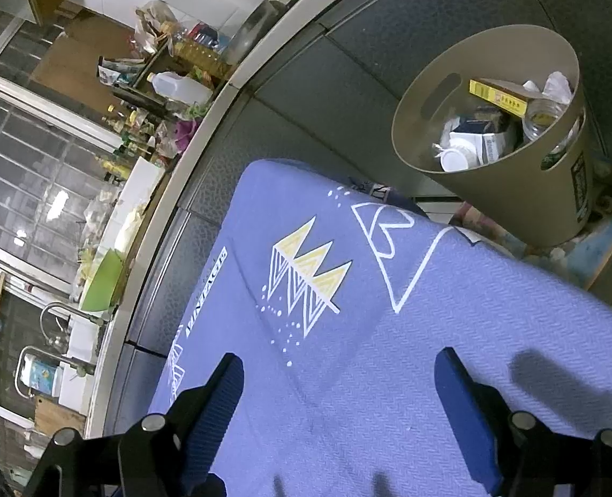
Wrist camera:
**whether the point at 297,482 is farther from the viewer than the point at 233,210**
no

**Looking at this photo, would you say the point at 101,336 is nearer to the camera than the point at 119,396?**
no

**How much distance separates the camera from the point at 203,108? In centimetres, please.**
91.5 cm

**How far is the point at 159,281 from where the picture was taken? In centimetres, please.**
78.7 cm

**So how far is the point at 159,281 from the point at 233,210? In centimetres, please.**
37.3 cm

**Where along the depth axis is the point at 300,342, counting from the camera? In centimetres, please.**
26.0 cm

